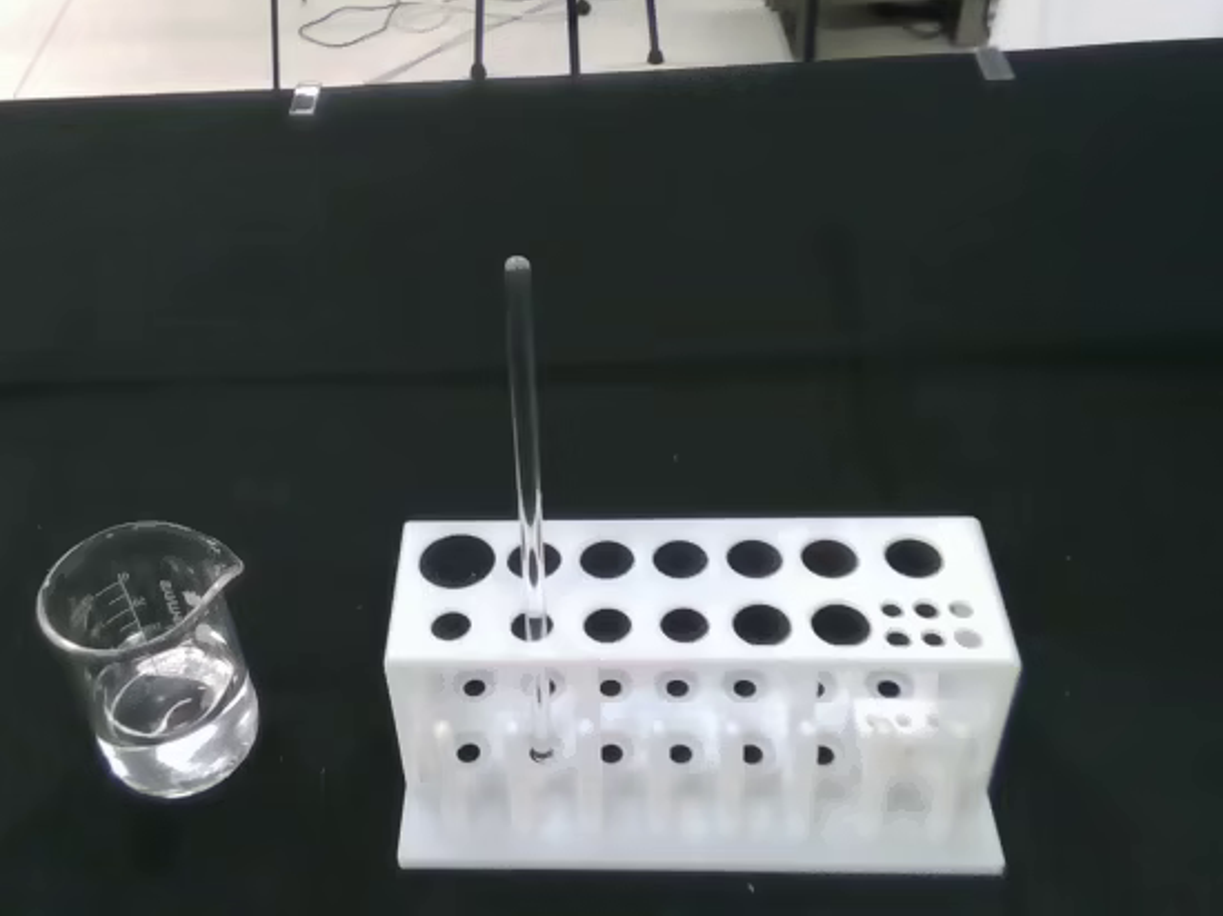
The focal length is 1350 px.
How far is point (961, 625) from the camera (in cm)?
49.5
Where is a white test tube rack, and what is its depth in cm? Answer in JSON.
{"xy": [697, 692], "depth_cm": 50.2}
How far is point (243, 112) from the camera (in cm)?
98.7
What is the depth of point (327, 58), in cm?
257.2
